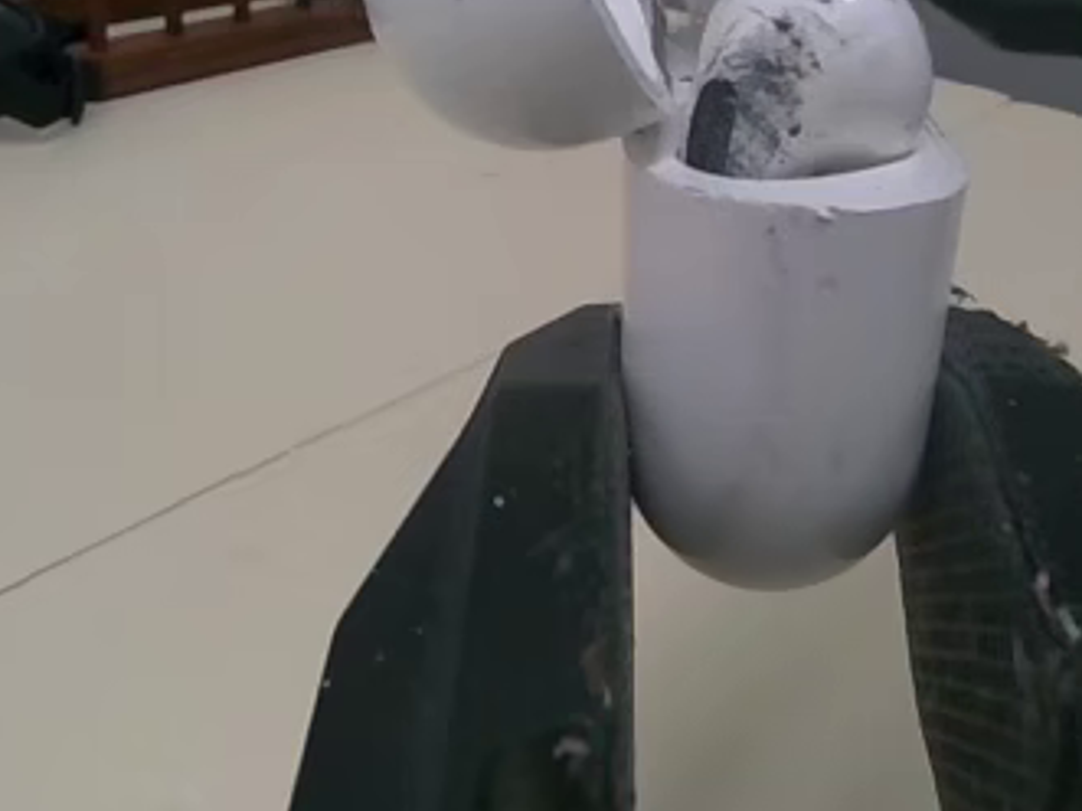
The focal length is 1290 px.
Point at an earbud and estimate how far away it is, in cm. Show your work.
Position in the image: (812, 86)
Edge pixels: (701, 63), (929, 63)
Size in pixels = 929 - 701 = 228 px
Real size: about 1.3 cm
Distance from the camera = focal length * real size / size in pixels = 1290 * 1.3 / 228 = 7.4 cm
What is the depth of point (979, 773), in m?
0.069
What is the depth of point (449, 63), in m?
0.072
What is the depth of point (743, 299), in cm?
7.2
